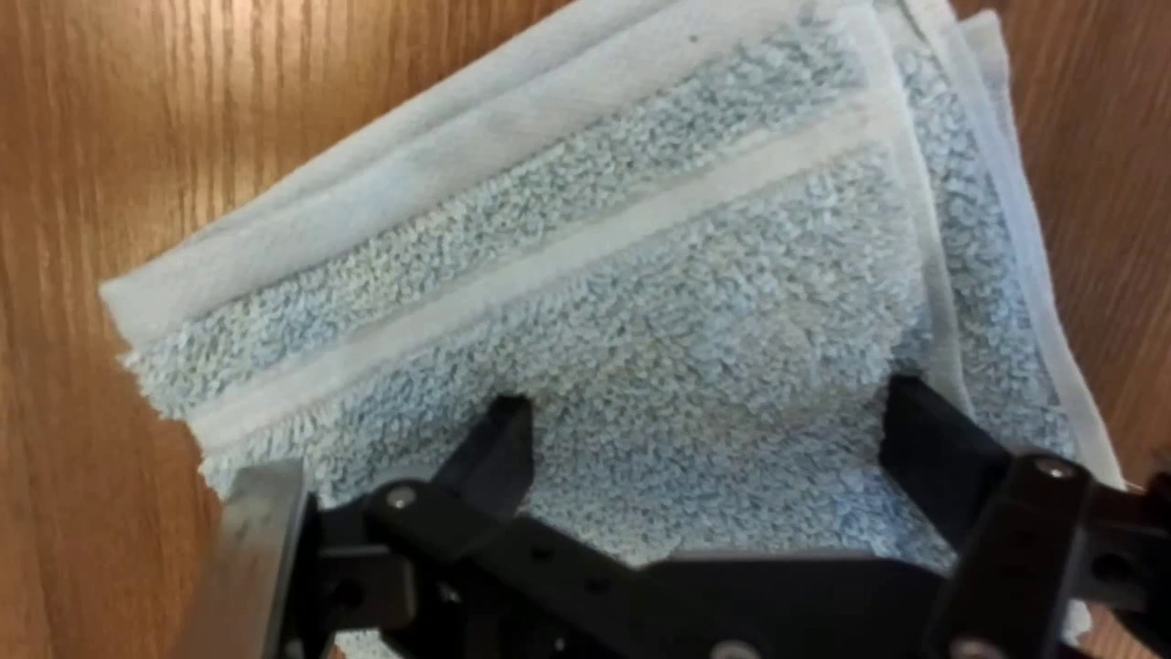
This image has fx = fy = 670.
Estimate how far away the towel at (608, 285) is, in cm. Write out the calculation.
Real span: about 19.9 cm
Edge pixels: (104, 285), (1052, 285)
Span in the image = 1052 - 104 = 948 px
Distance = focal length * real span / span in the image = 670 * 19.9 / 948 = 14.1 cm
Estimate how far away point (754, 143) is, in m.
0.135
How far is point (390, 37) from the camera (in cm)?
13.0
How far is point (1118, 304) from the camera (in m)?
0.163
